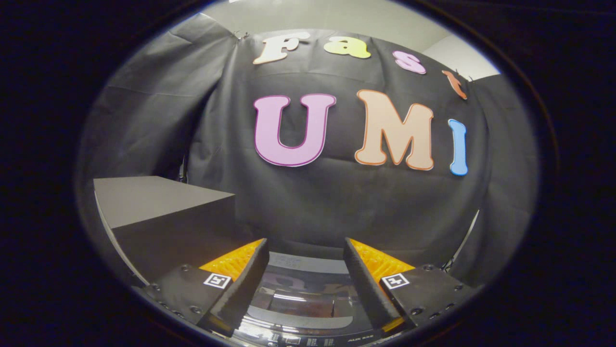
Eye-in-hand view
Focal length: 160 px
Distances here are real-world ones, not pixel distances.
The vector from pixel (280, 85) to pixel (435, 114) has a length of 62.9 cm.
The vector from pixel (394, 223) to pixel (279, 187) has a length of 44.8 cm.
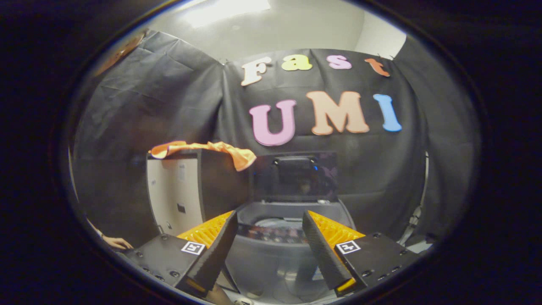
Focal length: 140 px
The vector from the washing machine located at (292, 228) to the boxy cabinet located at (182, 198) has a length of 32.1 cm.
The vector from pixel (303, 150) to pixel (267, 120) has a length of 29.7 cm.
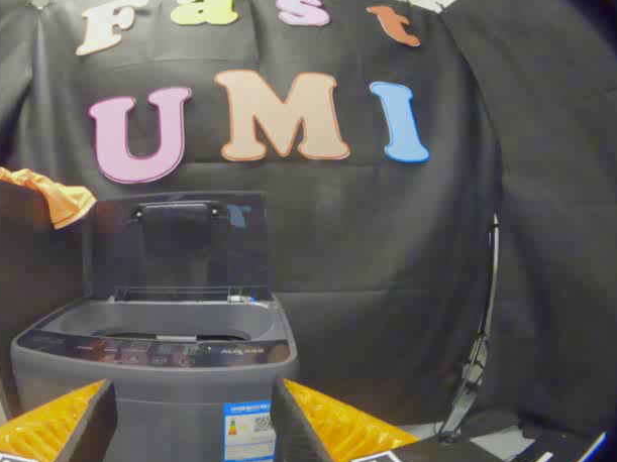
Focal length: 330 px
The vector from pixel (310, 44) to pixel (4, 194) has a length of 90.5 cm.
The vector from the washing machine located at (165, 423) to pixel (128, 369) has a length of 9.1 cm.
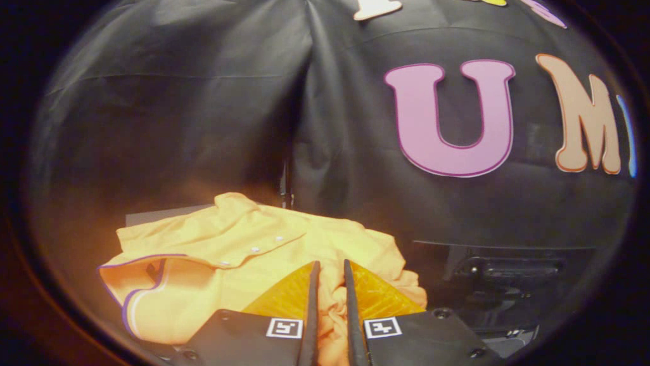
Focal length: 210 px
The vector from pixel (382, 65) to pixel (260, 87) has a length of 33.0 cm.
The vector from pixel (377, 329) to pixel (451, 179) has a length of 41.4 cm.
